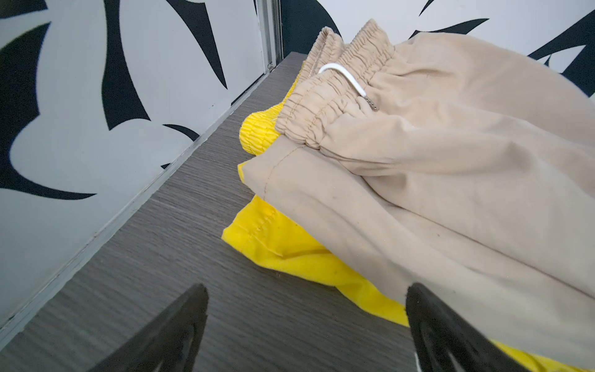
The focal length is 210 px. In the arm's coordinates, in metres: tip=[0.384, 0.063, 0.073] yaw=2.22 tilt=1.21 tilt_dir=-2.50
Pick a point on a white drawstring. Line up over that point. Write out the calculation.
White drawstring: at (335, 66)
Going straight down, the gripper lands at: (299, 326)
Gap right in the picture ≈ 0.028 m
Gap up in the picture ≈ 0.163 m
Picture right, in the arm's axes = (cos(yaw), sin(yaw)) = (cos(2.22), sin(2.22)) = (-0.605, 0.797)
Picture up, in the arm's axes = (-sin(yaw), cos(yaw)) = (-0.797, -0.605)
Move = gap right × picture right + gap up × picture up = 0.028 × (-0.605, 0.797) + 0.163 × (-0.797, -0.605) = (-0.147, -0.076) m
New position = tip + move = (0.384, 0.063) + (-0.147, -0.076) = (0.237, -0.013) m
Length of the move = √((-0.147)² + (-0.076)²) = 0.165 m
Already lined up (within 0.02 m)? 0.165 ≥ 0.02, so no
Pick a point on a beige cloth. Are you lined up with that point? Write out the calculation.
Beige cloth: at (443, 189)
Going straight down, the gripper lands at: (299, 326)
Gap right in the picture ≈ 0.083 m
Gap up in the picture ≈ 0.052 m
Picture right, in the arm's axes = (cos(yaw), sin(yaw)) = (cos(2.22), sin(2.22)) = (-0.605, 0.797)
Picture up, in the arm's axes = (-sin(yaw), cos(yaw)) = (-0.797, -0.605)
Move = gap right × picture right + gap up × picture up = 0.083 × (-0.605, 0.797) + 0.052 × (-0.797, -0.605) = (-0.092, 0.035) m
New position = tip + move = (0.384, 0.063) + (-0.092, 0.035) = (0.292, 0.098) m
Length of the move = √((-0.092)² + 0.035²) = 0.098 m
Lined up (within 0.02 m)? 0.098 ≥ 0.02, so no
